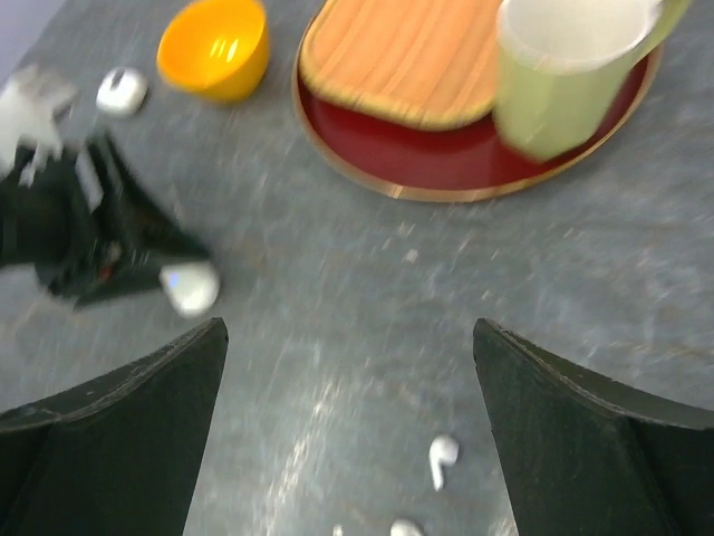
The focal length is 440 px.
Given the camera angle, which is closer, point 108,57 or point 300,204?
point 300,204

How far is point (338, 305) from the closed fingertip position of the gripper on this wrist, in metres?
0.198

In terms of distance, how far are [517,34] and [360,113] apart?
0.517 feet

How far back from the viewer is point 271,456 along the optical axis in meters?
0.320

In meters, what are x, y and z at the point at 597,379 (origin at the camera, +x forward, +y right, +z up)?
(0.093, 0.052, -0.024)

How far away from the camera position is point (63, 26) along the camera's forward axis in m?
0.580

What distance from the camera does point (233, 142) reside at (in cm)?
43.2

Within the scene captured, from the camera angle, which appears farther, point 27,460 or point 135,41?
point 135,41

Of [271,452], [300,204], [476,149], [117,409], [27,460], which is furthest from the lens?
[300,204]

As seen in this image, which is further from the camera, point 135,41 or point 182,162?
point 135,41

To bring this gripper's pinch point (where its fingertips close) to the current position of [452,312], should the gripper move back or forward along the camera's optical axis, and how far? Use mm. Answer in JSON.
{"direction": "forward", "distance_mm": 174}

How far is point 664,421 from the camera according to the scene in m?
0.065

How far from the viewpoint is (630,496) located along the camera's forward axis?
0.066 m

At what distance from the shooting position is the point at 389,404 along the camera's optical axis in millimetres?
311

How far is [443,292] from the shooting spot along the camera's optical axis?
0.330 meters

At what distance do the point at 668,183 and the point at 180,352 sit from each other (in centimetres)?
35.2

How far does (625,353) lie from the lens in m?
0.285

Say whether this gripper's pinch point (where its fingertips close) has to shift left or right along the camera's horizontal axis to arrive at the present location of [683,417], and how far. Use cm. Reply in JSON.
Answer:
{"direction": "right", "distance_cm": 5.4}

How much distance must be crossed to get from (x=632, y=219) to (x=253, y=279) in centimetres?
29.7

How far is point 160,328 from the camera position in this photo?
0.381 meters

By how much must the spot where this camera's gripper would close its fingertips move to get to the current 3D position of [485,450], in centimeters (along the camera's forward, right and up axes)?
(13.7, 8.8, -9.9)

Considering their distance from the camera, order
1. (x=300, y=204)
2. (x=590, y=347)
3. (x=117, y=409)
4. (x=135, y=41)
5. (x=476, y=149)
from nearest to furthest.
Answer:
(x=117, y=409), (x=590, y=347), (x=476, y=149), (x=300, y=204), (x=135, y=41)

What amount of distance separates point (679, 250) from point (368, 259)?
221 mm

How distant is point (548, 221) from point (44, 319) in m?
0.463

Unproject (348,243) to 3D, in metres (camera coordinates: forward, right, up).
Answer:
(0.363, -0.005, 0.021)

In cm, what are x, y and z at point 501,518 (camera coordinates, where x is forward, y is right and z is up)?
(27.1, 9.2, -15.7)

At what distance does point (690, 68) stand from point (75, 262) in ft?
1.581
